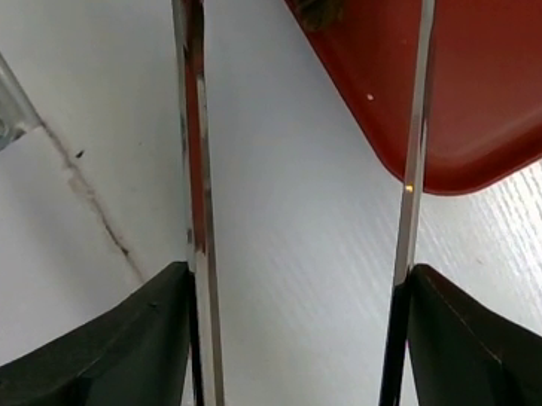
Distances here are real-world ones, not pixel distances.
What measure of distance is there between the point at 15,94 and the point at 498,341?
0.264m

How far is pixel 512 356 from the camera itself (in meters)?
0.085

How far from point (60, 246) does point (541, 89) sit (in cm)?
23.8

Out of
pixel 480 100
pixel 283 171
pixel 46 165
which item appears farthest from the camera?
pixel 46 165

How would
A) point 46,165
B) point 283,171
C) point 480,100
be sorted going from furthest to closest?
point 46,165
point 283,171
point 480,100

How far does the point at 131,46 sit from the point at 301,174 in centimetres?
9.8

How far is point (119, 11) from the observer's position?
0.269 m

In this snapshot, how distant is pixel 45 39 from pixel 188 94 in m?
0.074

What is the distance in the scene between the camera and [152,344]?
10.8cm

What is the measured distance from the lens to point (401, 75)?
0.249m

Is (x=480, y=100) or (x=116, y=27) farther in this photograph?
(x=116, y=27)

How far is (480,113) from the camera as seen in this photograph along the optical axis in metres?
0.245

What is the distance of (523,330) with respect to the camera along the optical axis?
0.096 metres

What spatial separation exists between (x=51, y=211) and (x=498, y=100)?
218mm

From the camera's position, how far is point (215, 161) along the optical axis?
27.6 cm

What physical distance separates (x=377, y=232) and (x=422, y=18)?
9.6cm

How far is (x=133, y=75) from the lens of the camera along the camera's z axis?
27.5 centimetres

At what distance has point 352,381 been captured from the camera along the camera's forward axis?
287 millimetres

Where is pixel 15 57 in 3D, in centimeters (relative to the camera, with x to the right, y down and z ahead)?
(-12.2, -7.0, 28.5)

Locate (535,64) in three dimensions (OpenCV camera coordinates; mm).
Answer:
(110, -58, 236)

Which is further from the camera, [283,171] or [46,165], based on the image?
[46,165]

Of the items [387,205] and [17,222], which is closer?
[387,205]

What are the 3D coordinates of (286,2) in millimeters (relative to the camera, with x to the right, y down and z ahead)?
(7, -87, 252)
